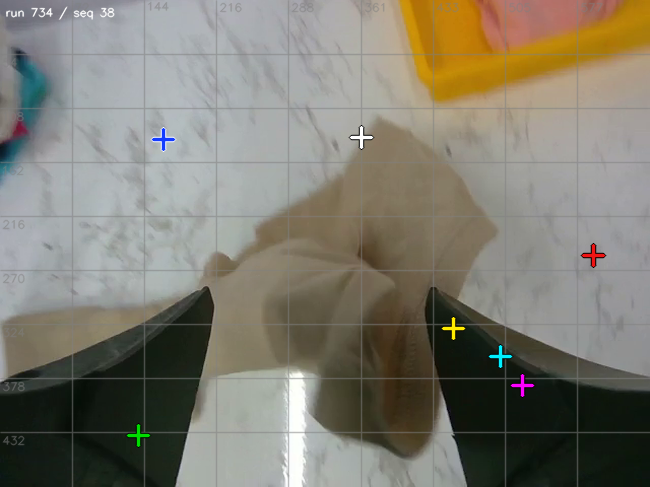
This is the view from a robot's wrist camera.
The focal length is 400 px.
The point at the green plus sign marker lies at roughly 0.09 metres from the camera.
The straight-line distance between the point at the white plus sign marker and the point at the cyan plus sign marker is 0.40 metres.
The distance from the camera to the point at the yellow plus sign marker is 0.12 metres.
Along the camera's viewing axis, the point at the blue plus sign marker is 0.54 metres out.
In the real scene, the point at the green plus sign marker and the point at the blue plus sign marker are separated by 0.52 metres, point to point.
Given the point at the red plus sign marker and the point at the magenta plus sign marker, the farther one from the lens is the point at the red plus sign marker.
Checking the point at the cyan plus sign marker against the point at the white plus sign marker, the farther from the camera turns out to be the point at the white plus sign marker.
